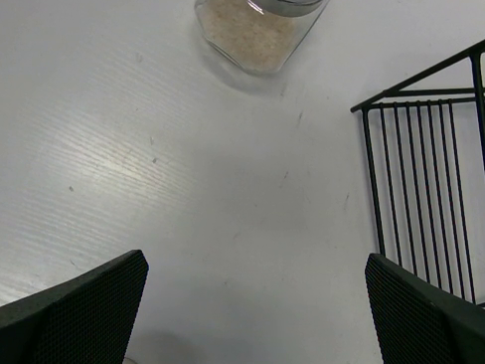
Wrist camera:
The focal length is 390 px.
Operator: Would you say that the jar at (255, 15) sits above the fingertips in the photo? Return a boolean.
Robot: True
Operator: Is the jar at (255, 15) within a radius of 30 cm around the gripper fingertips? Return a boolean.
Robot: True
